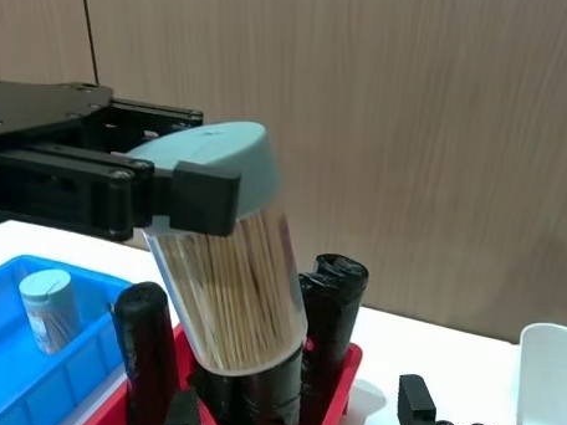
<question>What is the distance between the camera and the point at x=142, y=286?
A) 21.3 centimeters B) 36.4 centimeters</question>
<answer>B)</answer>
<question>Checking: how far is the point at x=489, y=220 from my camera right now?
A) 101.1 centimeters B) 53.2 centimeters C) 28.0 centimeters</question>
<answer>B)</answer>
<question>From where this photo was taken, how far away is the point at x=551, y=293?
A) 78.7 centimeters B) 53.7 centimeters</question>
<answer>B)</answer>
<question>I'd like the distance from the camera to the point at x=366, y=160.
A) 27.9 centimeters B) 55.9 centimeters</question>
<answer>B)</answer>
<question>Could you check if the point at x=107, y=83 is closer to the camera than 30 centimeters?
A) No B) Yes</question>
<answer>A)</answer>
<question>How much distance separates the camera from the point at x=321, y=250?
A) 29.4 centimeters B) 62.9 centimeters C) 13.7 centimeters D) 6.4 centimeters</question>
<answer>B)</answer>
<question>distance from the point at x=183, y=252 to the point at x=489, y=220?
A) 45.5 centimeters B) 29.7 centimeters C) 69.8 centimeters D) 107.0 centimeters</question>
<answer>A)</answer>
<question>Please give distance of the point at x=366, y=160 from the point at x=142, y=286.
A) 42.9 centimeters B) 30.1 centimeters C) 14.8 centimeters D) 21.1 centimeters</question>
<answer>B)</answer>
